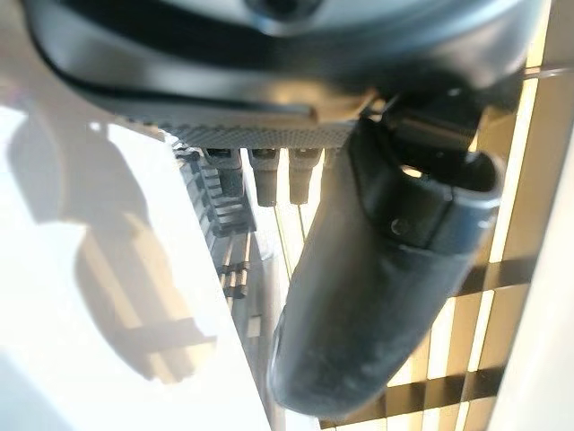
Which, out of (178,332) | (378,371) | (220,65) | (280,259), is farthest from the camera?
(280,259)

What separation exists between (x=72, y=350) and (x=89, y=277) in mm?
17

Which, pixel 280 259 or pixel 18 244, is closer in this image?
pixel 18 244

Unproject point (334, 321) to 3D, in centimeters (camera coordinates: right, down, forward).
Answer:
(0.8, 2.2, 6.4)

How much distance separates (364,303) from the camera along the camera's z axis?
0.195 ft

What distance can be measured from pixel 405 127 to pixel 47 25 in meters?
0.062

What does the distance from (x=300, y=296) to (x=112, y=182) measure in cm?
6.5

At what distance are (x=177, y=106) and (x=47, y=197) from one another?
0.125 feet

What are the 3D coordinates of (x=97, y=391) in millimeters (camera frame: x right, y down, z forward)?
(-50, 41, 68)

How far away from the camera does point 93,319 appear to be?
7.0cm

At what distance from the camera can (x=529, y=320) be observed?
90.5 centimetres

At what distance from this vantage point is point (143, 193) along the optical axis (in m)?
0.095

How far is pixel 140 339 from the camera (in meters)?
0.084

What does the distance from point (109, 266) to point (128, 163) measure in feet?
0.109

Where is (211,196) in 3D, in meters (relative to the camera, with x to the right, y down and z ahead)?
(-0.170, -0.059, 0.530)

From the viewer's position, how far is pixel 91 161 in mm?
75

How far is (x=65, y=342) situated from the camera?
0.062 meters

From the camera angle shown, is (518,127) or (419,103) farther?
(518,127)

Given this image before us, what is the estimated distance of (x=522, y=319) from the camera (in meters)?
0.937

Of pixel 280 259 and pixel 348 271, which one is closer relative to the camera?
pixel 348 271

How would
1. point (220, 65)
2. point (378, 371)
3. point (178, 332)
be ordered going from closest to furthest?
point (220, 65)
point (378, 371)
point (178, 332)

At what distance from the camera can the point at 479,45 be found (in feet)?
0.143

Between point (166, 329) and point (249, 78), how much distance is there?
0.284 ft
